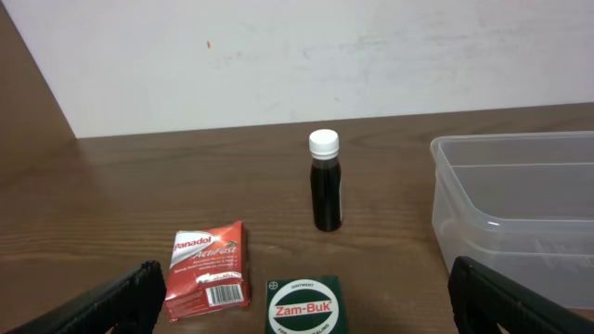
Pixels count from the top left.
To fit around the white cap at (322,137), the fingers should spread 2.9 cm.
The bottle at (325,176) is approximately 3.1 cm in width.
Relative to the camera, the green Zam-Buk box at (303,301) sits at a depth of 24.7 cm.
